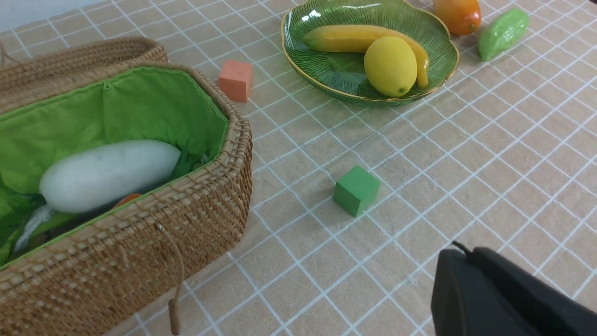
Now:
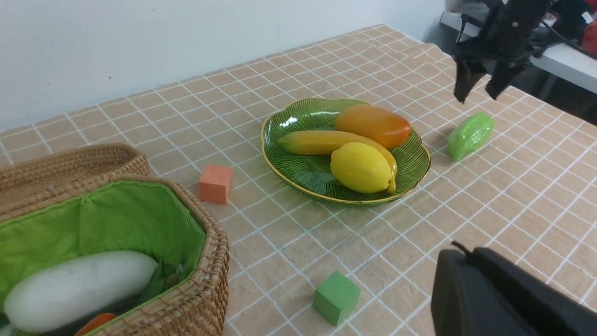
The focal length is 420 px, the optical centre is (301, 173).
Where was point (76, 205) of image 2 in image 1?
[98, 91]
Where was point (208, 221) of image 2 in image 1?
[230, 108]
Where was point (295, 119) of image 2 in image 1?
[316, 14]
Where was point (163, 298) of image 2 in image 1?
[191, 177]
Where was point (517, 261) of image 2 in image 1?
[539, 162]
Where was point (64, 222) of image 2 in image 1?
[88, 108]
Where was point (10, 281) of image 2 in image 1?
[41, 165]
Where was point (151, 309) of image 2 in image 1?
[180, 186]
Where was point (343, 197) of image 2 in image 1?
[365, 95]
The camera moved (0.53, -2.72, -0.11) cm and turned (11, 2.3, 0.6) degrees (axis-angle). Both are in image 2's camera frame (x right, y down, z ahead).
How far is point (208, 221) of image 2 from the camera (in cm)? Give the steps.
In image 1: (230, 108)
Lens distortion: small
Corrected for the turn = (230, 108) rotated by (-11, -2.3, -0.6) degrees = (213, 190)
Disparity in y = 190 − 221 = -31 px
Pixels from centre = 190 − 173 = 17 px
Depth = (focal length × move down − pixels from centre × move ahead) / disparity = (420 × (-2.72) − 17 × (-0.11)) / (-31) = (-1142.4 − (-1.87)) / (-31) = -1140.53 / (-31) = 36.8 cm
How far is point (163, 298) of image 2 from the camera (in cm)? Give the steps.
In image 1: (191, 177)
Lens distortion: small
Corrected for the turn = (191, 177) rotated by (-11, -2.3, -0.6) degrees = (171, 261)
Disparity in y = 261 − 298 = -37 px
Pixels from centre = 261 − 173 = 88 px
Depth = (focal length × move down − pixels from centre × move ahead) / disparity = (420 × (-2.72) − 88 × (-0.11)) / (-37) = (-1142.4 − (-9.68)) / (-37) = -1132.72 / (-37) = 30.6 cm
